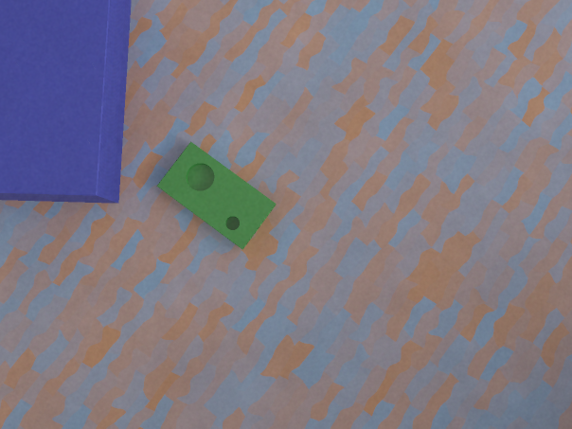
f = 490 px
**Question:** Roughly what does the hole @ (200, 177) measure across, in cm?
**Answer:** 2.3 centimetres

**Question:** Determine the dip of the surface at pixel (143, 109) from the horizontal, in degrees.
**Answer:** 0°

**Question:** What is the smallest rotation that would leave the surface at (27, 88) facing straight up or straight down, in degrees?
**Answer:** 0°

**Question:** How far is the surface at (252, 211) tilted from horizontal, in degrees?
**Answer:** 0°

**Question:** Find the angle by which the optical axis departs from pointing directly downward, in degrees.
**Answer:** 5°

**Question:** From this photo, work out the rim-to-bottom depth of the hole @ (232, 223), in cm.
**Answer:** 0.8 centimetres

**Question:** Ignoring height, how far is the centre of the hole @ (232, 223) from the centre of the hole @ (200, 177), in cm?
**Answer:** 4.6 centimetres

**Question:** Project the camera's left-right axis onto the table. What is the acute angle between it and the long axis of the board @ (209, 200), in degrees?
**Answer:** 36°

